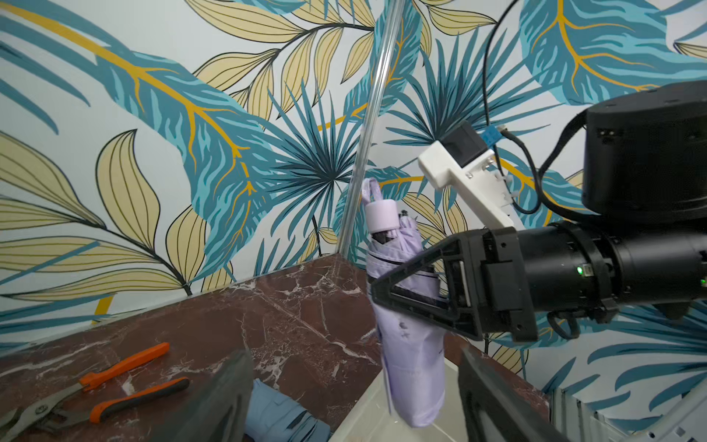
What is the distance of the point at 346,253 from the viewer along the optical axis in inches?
39.67

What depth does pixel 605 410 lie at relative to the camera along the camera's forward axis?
1.812 ft

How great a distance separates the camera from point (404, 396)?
0.187m

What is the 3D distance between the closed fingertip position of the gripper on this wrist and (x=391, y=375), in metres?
0.118

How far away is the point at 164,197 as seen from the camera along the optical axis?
505 millimetres

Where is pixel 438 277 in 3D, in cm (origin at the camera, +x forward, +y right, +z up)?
(18.8, 6.5, -4.1)

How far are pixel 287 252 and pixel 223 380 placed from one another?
0.755 m

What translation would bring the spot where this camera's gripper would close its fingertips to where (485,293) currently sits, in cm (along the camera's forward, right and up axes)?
(5.8, 8.2, 0.8)

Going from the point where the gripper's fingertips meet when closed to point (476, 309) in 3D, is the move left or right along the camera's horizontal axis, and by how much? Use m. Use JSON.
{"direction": "right", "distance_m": 0.076}

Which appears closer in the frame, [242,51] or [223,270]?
[242,51]

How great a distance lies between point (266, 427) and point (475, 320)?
356 mm

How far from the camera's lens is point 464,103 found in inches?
26.42

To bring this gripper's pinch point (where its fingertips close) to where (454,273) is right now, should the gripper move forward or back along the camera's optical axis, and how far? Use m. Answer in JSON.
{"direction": "forward", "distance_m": 0.069}

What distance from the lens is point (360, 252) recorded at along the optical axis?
97.2 centimetres

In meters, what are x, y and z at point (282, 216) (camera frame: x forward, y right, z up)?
(0.749, -0.211, 0.011)

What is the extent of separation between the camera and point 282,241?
30.74 inches

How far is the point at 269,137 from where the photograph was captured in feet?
2.077

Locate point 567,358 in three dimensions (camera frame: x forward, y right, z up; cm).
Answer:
(58.5, 51.0, -30.7)

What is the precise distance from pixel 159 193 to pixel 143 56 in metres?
0.227

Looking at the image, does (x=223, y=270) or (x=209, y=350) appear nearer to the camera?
(x=209, y=350)

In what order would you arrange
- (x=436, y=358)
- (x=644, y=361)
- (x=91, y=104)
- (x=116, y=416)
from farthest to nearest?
(x=644, y=361) > (x=91, y=104) > (x=116, y=416) > (x=436, y=358)

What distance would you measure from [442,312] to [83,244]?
0.599 metres

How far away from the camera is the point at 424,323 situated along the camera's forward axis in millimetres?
177

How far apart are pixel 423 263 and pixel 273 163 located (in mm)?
583

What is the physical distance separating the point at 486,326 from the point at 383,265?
77 millimetres

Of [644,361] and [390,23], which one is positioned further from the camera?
[390,23]

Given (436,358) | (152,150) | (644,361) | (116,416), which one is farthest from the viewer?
(644,361)
